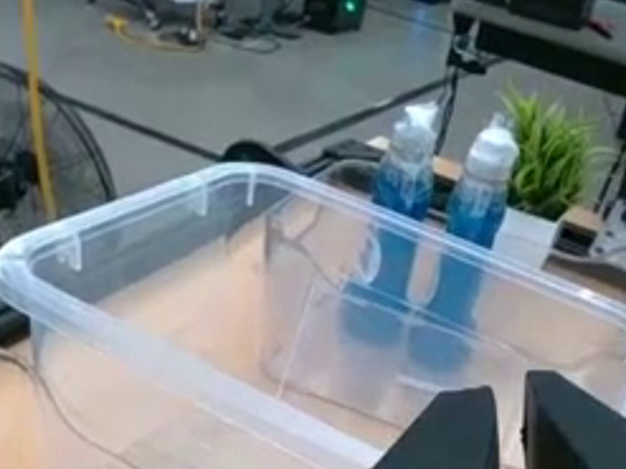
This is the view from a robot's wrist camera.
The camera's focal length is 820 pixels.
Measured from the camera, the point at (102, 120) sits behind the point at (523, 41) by 204.9 cm.
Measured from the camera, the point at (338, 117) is 373.2 cm away.
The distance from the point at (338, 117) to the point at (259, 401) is 350.4 cm.
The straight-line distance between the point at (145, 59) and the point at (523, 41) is 305.8 cm.
